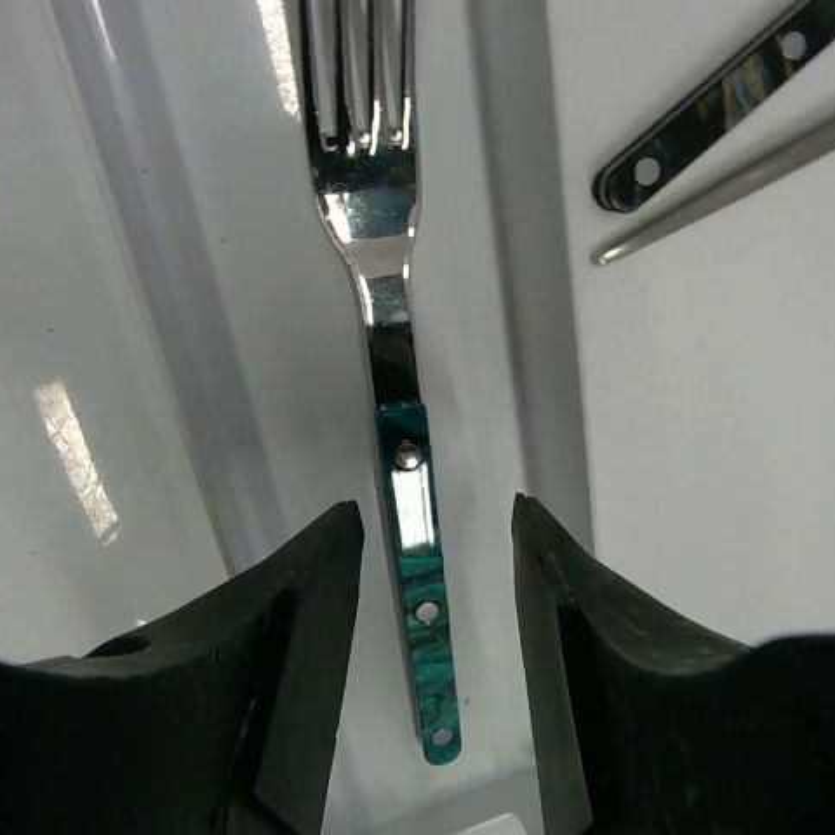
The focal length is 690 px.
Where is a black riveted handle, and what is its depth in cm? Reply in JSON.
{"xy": [719, 112], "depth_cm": 16.6}
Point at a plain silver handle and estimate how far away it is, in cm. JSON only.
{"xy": [808, 148], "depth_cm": 18.2}
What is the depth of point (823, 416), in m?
0.216
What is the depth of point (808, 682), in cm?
3.3
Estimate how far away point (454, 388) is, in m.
0.173
